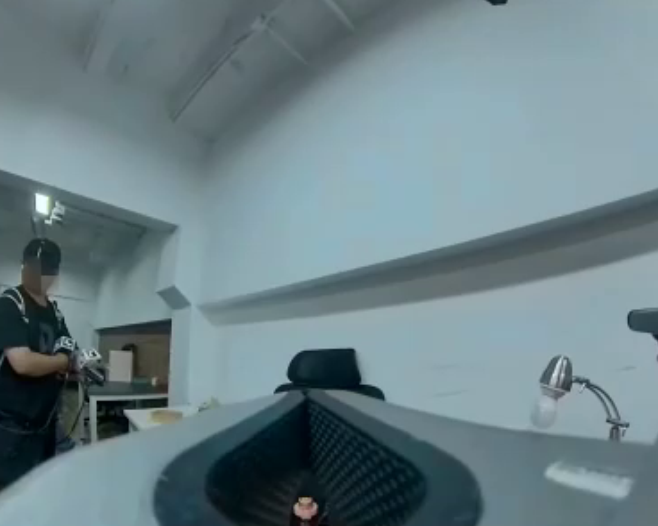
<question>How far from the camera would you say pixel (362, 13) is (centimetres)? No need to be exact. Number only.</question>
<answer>138</answer>
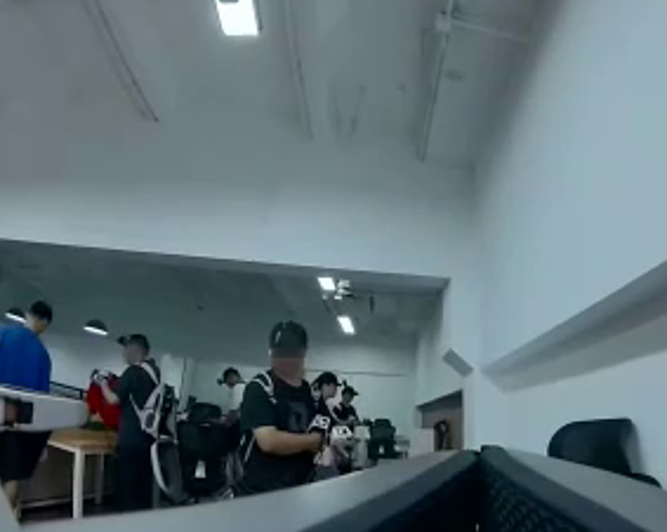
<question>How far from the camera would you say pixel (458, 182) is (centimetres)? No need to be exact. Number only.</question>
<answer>263</answer>
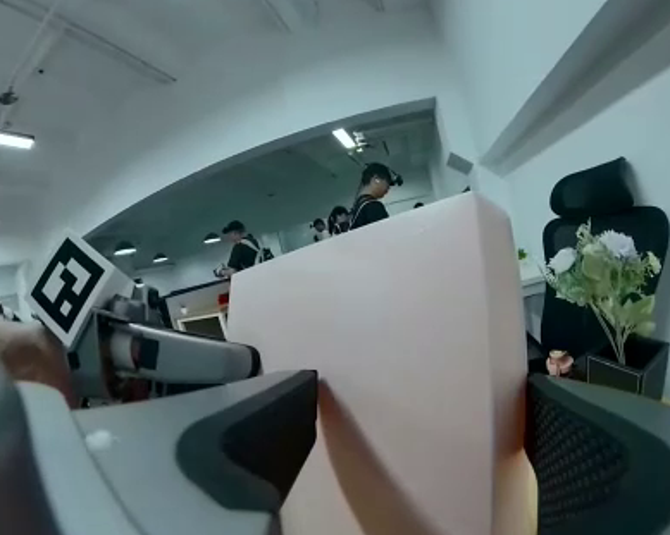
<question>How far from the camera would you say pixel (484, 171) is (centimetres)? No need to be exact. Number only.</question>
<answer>159</answer>
